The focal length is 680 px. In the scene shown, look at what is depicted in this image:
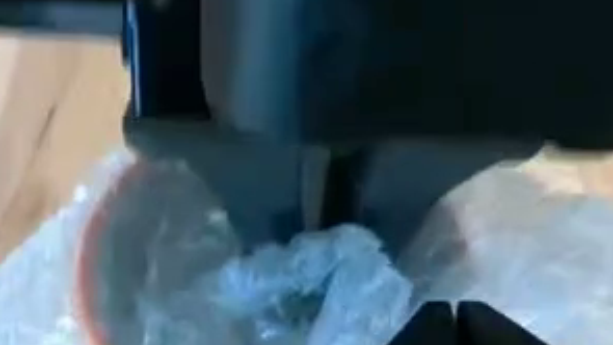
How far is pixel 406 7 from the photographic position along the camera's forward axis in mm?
59

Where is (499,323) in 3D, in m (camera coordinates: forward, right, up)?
(0.091, 0.027, -0.021)

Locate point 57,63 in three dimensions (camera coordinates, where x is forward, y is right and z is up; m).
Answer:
(0.304, -0.104, 0.046)

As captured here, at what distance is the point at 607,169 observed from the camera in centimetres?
30.0

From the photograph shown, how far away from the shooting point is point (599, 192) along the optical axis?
0.29m

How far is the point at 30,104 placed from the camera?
29.1 centimetres

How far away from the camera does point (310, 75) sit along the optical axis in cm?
6.1

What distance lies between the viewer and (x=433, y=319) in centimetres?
9.4

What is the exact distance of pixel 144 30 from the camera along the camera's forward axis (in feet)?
0.39

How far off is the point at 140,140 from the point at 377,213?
4.9 centimetres

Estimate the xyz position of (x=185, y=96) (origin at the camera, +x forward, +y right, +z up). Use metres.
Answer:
(0.126, -0.021, 0.013)

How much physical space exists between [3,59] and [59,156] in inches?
2.19

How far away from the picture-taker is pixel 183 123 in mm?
127

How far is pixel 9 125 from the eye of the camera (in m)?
0.28
